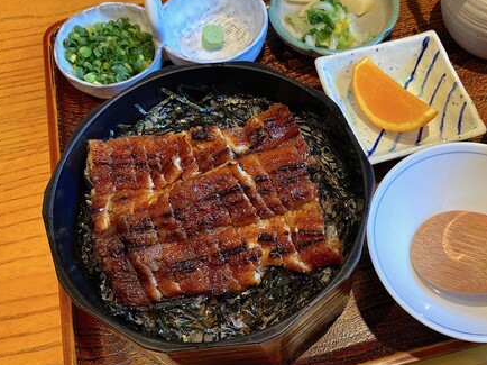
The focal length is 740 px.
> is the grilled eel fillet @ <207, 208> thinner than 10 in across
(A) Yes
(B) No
A
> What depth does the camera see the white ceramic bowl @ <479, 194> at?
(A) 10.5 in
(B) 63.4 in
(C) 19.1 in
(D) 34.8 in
C
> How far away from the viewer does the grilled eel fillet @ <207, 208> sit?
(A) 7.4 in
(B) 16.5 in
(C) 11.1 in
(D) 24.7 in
B
